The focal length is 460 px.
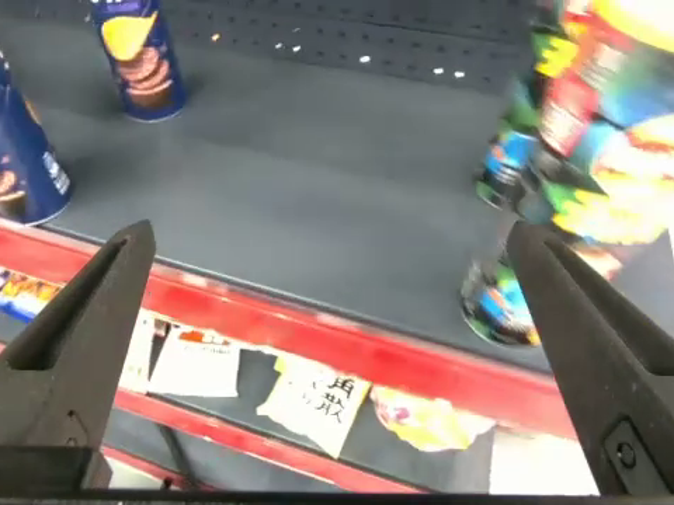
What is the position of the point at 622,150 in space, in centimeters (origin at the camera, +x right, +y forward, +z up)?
(10.1, 17.4, 3.6)

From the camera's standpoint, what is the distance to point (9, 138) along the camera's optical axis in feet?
0.94

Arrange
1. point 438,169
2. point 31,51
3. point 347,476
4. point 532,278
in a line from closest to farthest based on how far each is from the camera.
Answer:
1. point 532,278
2. point 438,169
3. point 31,51
4. point 347,476

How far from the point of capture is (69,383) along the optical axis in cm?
7.4

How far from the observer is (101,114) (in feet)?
1.45

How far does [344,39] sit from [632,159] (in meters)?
0.37

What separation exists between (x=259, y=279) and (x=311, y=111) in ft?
0.67

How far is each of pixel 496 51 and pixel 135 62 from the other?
0.33 metres

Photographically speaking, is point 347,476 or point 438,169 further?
point 347,476

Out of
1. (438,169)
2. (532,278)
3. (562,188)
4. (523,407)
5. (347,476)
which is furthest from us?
(347,476)

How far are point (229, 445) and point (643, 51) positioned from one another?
2.309ft

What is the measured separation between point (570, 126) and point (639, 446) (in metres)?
0.14

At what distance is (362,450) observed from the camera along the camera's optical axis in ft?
2.16

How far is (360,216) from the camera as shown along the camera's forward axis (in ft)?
1.20

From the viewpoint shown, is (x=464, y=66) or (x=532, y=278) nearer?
(x=532, y=278)

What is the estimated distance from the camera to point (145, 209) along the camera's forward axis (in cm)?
36.2

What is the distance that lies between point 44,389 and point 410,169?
14.23 inches

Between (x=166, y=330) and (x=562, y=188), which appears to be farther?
(x=166, y=330)

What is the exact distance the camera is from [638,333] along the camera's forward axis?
3.52 inches

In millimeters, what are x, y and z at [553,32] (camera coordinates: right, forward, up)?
(122, 274, 125)

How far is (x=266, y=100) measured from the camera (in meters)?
0.46

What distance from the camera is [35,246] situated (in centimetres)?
34.4

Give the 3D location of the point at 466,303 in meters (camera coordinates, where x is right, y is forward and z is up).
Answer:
(0.081, 0.300, -0.033)
